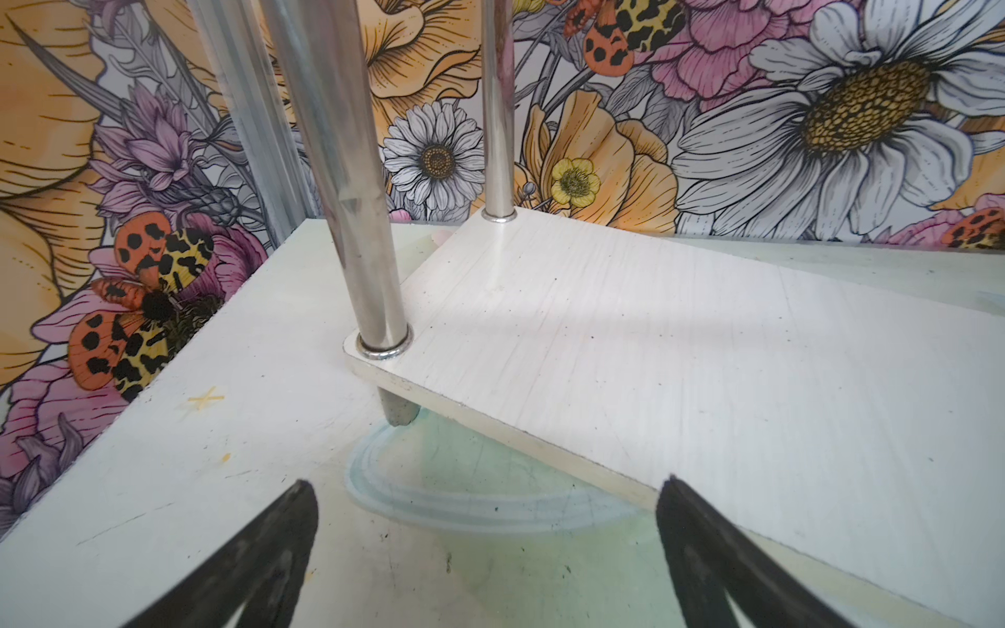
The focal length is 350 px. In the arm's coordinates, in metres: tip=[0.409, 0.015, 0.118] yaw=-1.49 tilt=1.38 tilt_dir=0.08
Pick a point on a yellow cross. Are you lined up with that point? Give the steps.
Yellow cross: at (200, 400)
Spot straight below the gripper: (484, 624)
Gap right in the picture: about -0.196 m
Gap up in the picture: about 0.112 m
Picture right, in the arm's axes = (cos(yaw), sin(yaw)) = (cos(-1.49), sin(-1.49)) = (0.081, -0.997)
Picture up, in the arm's axes = (-sin(yaw), cos(yaw)) = (0.997, 0.081)
Move = gap right * picture right + gap up * picture up = -0.196 * (0.081, -0.997) + 0.112 * (0.997, 0.081) = (0.096, 0.204) m
Goal = tip + move = (0.409, 0.015) + (0.096, 0.204) = (0.505, 0.219) m
Length of the move = sqrt(0.096^2 + 0.204^2) = 0.225 m
Lined up (within 0.02 m)? 0.225 >= 0.02, so no
